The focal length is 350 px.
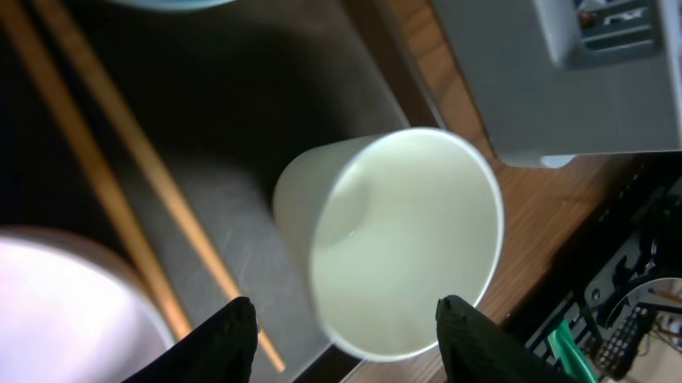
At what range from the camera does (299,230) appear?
10.9cm

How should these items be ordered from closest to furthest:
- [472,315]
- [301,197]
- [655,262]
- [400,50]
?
[472,315] < [301,197] < [400,50] < [655,262]

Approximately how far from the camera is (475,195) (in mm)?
130

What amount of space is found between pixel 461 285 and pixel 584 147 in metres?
0.11

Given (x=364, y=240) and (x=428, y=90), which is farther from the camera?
(x=428, y=90)

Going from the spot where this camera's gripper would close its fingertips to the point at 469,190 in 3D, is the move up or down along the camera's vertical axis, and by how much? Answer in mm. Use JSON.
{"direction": "up", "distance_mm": 34}

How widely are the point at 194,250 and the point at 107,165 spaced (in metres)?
0.05

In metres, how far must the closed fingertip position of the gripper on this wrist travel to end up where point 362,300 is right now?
0.05

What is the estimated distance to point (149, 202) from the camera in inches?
5.95

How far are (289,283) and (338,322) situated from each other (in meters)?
0.08

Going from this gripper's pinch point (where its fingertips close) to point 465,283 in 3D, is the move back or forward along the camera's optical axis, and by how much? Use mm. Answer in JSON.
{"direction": "forward", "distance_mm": 40}

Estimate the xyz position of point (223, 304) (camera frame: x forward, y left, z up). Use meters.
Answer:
(0.172, 0.060, -0.056)

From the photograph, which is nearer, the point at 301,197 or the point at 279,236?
the point at 301,197

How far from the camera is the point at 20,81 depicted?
127 millimetres

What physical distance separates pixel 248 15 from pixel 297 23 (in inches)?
0.90

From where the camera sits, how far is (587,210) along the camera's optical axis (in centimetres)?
28.8

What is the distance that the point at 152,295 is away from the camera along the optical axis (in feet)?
0.51

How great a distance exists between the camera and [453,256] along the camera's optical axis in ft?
0.47

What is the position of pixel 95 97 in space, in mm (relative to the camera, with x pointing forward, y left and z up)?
(136, 99, 38)

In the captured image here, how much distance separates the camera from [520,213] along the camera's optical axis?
0.837ft

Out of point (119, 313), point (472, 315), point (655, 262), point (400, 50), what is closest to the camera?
point (472, 315)

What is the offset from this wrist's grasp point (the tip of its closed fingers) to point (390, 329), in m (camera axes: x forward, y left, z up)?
(0.031, -0.018, -0.017)

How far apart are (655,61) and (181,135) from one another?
194 millimetres

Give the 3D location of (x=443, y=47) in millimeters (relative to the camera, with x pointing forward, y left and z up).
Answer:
(199, -58, 84)

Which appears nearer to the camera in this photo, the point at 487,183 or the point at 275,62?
the point at 487,183

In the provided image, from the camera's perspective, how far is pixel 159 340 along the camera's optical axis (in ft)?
0.49

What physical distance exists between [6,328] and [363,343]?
5.53 inches
